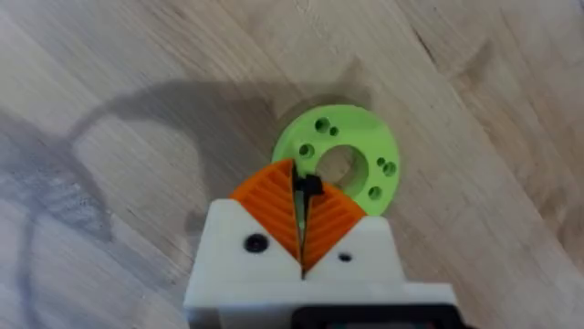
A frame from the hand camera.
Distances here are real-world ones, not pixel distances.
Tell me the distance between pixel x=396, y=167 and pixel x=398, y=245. I'd say 7.0 centimeters.
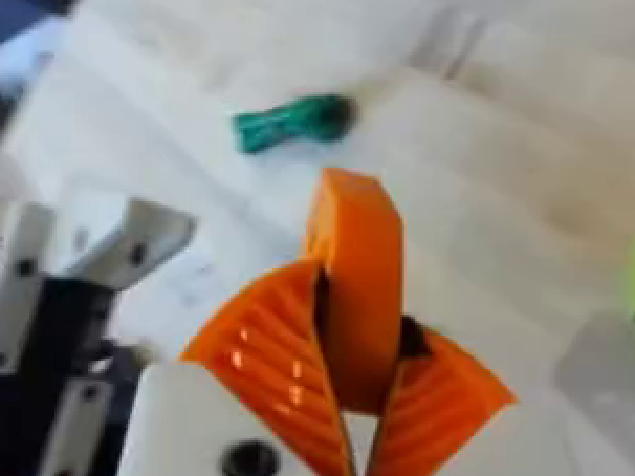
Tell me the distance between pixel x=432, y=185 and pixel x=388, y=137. I'd say 5.5 centimeters.
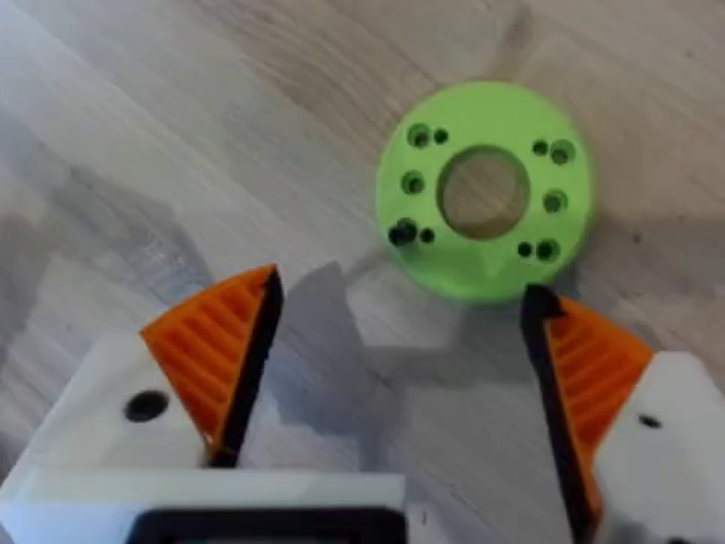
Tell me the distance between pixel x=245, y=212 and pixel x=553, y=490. I'd say 18.7 centimeters.
